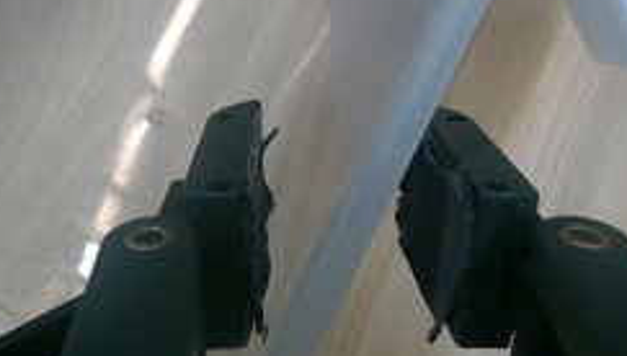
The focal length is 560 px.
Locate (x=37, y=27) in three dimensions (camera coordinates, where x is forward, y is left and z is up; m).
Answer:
(0.183, 0.092, 0.050)

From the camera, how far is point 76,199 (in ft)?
0.558

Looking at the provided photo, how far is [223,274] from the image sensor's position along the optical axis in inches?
3.28

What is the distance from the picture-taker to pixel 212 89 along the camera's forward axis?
17.5 centimetres

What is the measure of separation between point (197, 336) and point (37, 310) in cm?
12.5

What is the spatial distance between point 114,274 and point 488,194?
51 mm

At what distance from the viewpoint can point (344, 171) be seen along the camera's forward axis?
16.7 cm

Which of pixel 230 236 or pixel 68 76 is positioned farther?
pixel 68 76

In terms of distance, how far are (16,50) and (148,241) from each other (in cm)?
13.9

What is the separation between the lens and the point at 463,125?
9.9 centimetres

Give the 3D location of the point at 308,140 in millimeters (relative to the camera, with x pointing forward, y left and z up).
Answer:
(170, 2, 11)

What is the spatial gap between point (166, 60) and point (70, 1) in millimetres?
41

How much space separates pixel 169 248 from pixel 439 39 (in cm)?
4.5

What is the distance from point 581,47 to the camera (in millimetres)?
172

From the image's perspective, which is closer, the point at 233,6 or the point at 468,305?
the point at 468,305

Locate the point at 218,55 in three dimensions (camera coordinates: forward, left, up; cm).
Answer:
(17.7, 3.1, 3.9)

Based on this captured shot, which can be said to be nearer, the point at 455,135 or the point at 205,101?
the point at 455,135

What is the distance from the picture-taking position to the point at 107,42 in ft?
0.591

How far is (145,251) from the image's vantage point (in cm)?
7.3

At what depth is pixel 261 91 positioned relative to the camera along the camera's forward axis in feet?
0.570
